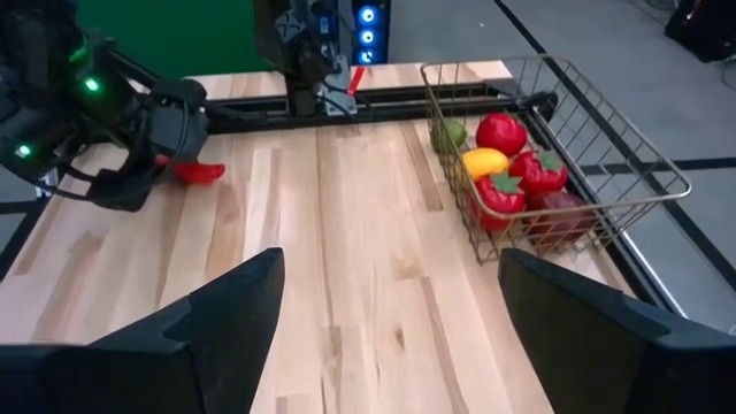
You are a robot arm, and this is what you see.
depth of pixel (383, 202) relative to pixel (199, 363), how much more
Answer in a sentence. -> Pixel (383, 202) is farther by 17.8 inches.
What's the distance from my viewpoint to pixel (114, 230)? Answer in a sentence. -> It's roughly 18.9 inches from the lens.
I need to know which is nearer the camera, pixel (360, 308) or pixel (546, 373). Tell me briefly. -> Pixel (546, 373), it seems.
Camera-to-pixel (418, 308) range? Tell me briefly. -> Estimated at 16.2 inches.
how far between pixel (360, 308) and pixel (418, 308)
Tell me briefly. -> About 2.5 inches, straight-line.
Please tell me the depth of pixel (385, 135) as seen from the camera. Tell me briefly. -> About 24.0 inches.
